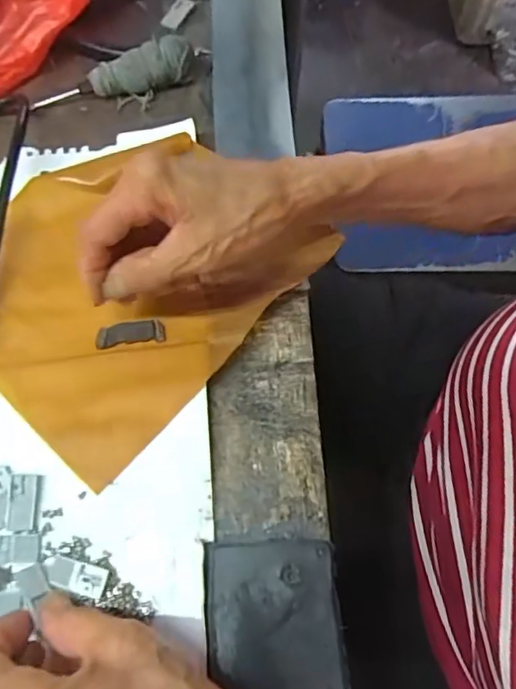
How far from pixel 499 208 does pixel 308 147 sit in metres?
1.227

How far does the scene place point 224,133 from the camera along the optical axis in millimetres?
378

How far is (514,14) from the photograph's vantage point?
4.420 ft

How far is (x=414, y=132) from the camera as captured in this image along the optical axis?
3.787 feet

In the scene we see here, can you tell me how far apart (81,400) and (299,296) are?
13.7 centimetres

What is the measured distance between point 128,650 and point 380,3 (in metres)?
1.720

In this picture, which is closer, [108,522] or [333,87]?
[108,522]

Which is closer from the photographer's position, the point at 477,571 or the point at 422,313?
the point at 477,571

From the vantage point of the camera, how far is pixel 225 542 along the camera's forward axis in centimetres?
26.6

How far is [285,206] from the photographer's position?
0.262 metres

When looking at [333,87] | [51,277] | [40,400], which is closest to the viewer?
[40,400]

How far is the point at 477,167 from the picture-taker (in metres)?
0.309

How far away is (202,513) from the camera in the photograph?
0.881 feet

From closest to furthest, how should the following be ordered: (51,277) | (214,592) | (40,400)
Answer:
(214,592), (40,400), (51,277)

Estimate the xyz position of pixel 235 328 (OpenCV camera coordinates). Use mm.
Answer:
(-13, -9, 301)

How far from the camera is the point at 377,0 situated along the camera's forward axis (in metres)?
1.538

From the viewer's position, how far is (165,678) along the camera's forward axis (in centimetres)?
18.9

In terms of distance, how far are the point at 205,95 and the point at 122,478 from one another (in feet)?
0.909

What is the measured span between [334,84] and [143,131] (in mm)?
1243

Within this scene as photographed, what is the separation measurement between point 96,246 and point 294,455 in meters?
0.144

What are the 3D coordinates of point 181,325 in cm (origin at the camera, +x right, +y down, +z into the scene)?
(-4.4, -1.1, 31.4)

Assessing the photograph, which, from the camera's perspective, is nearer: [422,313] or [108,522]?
[108,522]

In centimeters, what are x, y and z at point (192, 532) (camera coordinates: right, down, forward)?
(-3.2, 9.2, 26.5)
